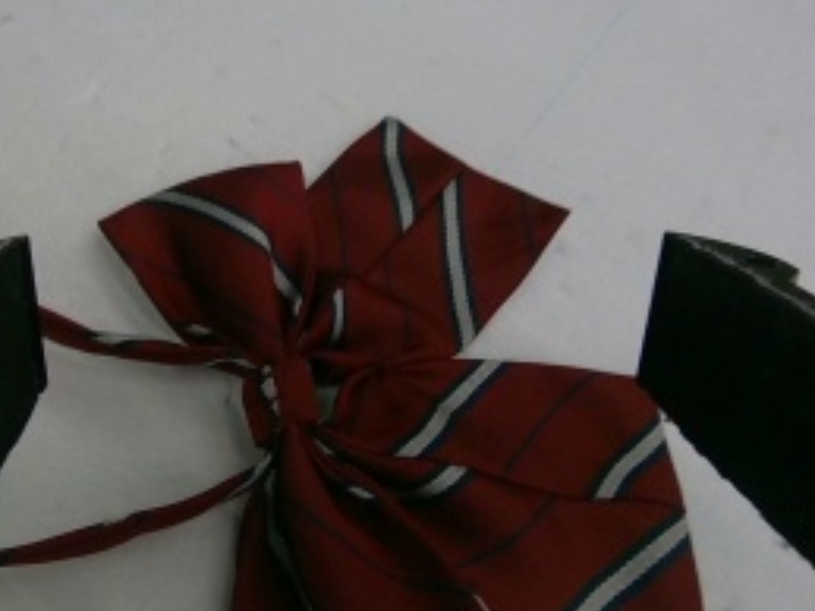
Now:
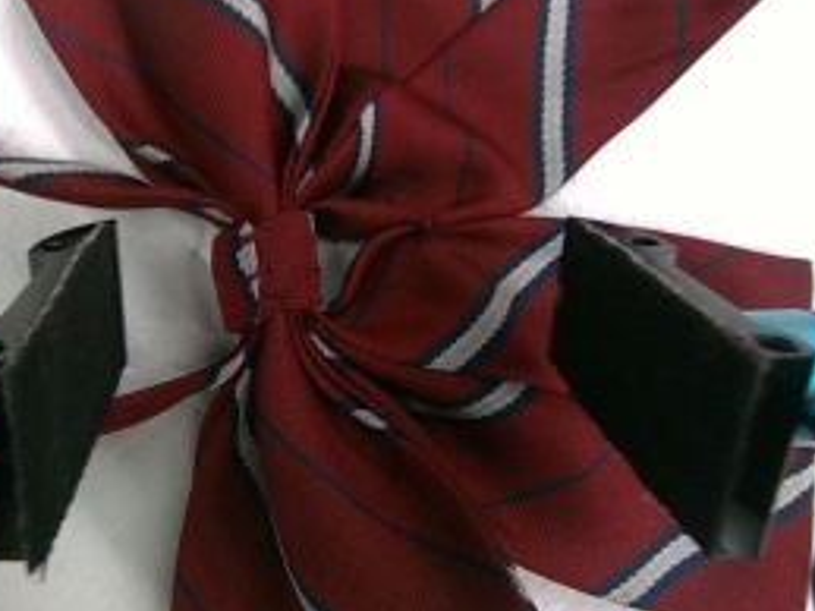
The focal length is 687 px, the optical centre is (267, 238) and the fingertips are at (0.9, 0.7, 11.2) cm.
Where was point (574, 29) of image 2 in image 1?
[463, 238]
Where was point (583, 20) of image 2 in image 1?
[468, 232]
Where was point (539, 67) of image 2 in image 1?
[446, 263]
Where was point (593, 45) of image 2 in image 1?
[476, 247]
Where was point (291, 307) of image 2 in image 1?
[301, 419]
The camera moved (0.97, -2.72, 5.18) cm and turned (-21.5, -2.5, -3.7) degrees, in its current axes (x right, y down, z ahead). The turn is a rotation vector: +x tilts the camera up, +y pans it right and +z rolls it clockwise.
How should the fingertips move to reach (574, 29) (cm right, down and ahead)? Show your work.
In image 1: (463, 238)
Lens distortion: small
Without the rotation = (463, 238) rotated by (21.5, 2.5, 3.7) degrees = (520, -19)
Shift in x = 520 - 574 = -54 px
Pixels from centre = 520 - 267 = 253 px
Depth = (focal length · move right - pixels from centre · move ahead) / shift = (687 · 0.97 - 253 · 5.18) / (-54) = (666.39 - 1310.54) / (-54) = -644.15 / (-54) = 11.9 cm
Right of the camera = (x - centre x) · depth / focal length = (574 - 267) · 11.9 / 687 = 5.3 cm
Down from the camera = (y - centre y) · depth / focal length = (29 - 238) · 11.9 / 687 = -3.6 cm
Offset = (right, down, depth) - fingertips = (5.3, -3.6, 11.9) - (0.9, 0.7, 11.2) = (4.4, -4.3, 0.7) cm
Between the fingers? no
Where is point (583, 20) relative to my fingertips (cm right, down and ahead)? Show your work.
In image 1: (468, 232)
Lens distortion: small
Without the rotation = (468, 232) rotated by (21.5, 2.5, 3.7) degrees = (527, -26)
Shift in x = 527 - 583 = -56 px
Pixels from centre = 527 - 267 = 260 px
Depth = (focal length · move right - pixels from centre · move ahead) / shift = (687 · 0.97 - 260 · 5.18) / (-56) = (666.39 - 1346.8) / (-56) = -680.41 / (-56) = 12.2 cm
Right of the camera = (x - centre x) · depth / focal length = (583 - 267) · 12.2 / 687 = 5.6 cm
Down from the camera = (y - centre y) · depth / focal length = (20 - 238) · 12.2 / 687 = -3.9 cm
Offset = (right, down, depth) - fingertips = (5.6, -3.9, 12.2) - (0.9, 0.7, 11.2) = (4.7, -4.6, 1.0) cm
Between the fingers? no
